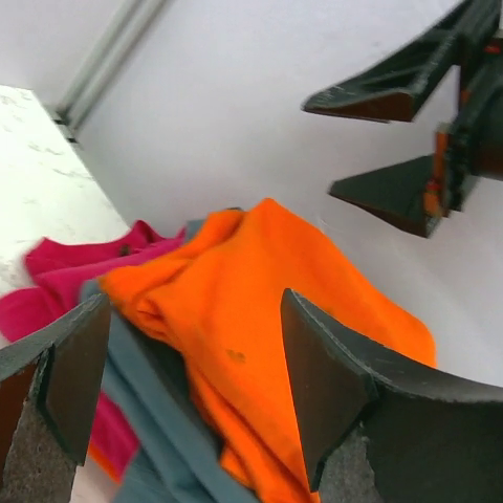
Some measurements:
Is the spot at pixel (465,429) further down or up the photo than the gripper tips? Down.
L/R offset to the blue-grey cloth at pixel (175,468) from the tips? Left: 0.9 cm.
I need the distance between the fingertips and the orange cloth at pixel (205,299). 5.9 cm.
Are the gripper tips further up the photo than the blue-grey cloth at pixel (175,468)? Yes.
